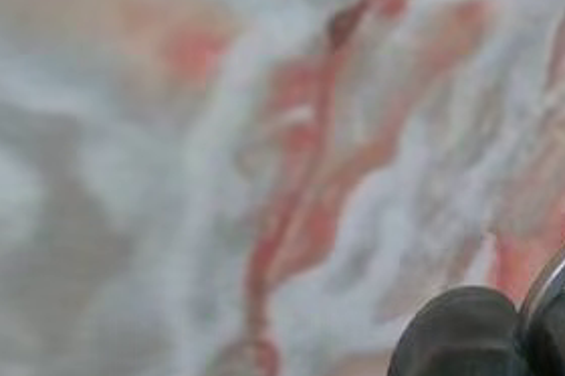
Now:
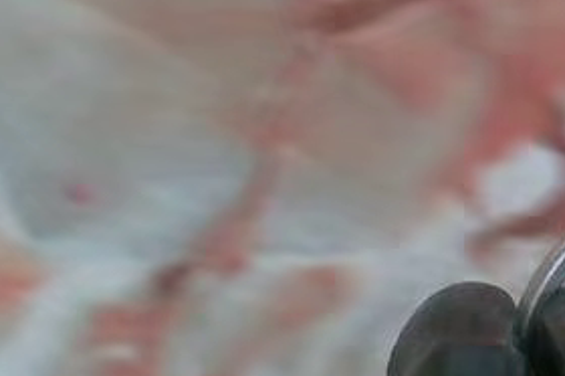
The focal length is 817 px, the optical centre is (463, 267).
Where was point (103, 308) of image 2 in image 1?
[285, 66]
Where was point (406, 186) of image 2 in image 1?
out of view
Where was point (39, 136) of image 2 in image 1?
out of view
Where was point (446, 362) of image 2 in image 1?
on the gripper
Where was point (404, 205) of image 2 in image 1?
out of view
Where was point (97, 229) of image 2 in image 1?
out of view
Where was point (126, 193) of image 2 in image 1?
out of view
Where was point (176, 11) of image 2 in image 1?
out of view
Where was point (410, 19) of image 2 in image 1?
out of view
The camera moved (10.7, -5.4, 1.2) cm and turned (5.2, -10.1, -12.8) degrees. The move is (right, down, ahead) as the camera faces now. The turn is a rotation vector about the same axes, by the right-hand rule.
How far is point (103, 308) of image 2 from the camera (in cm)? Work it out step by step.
In image 1: (285, 66)
Lens distortion: small
Without the rotation = (285, 66) rotated by (-5.2, 10.1, 12.8) degrees = (471, 128)
Parallax in x = 471 - 103 = 368 px
Pixels from centre = 471 - 463 = 8 px
Depth = (focal length * move right - pixels from centre * move ahead) / parallax = (817 * 10.7 - 8 * 1.2) / 368 = (8741.9 - 9.6) / 368 = 8732.3 / 368 = 23.7 cm
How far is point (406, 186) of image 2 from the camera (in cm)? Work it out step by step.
In image 1: out of view, so can't triangulate
Depth by eye ≈ 24.5 cm
